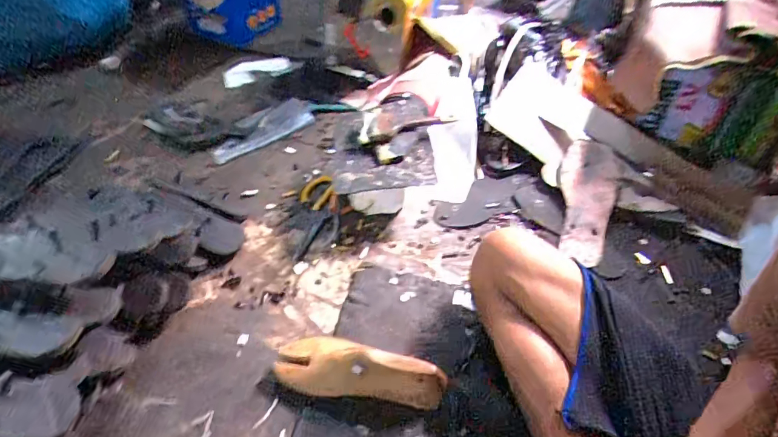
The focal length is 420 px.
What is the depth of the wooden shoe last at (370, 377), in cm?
56.2
